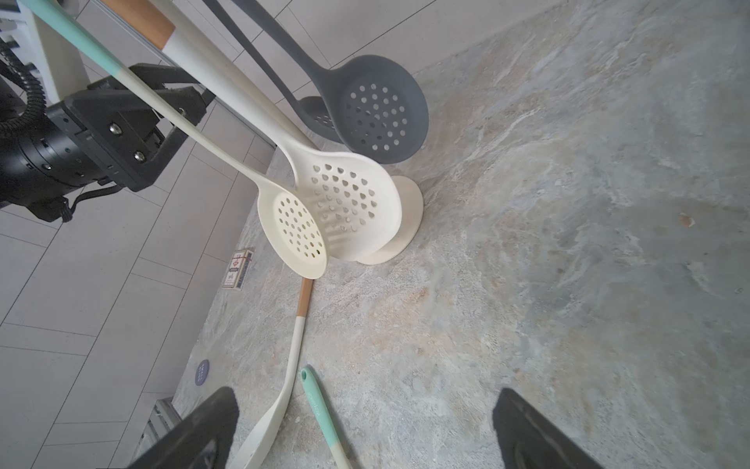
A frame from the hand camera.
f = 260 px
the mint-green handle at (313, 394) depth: 352 mm.
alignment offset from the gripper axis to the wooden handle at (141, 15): 133 mm to the left, then 134 mm up.
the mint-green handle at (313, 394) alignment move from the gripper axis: 68 mm to the left, then 233 mm down.
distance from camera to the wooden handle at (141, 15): 156 mm.
